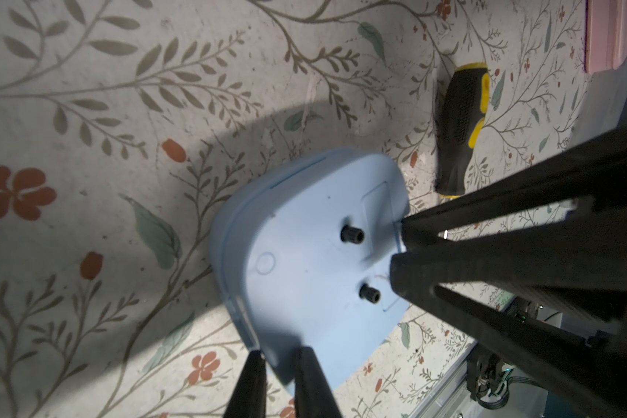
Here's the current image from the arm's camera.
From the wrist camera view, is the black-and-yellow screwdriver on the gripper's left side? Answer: no
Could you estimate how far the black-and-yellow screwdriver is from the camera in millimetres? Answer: The range from the camera to the black-and-yellow screwdriver is 166 mm.
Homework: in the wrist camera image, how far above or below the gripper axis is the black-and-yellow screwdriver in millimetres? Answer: Seen from the wrist camera, the black-and-yellow screwdriver sits off the gripper axis vertically, at 66 mm up.
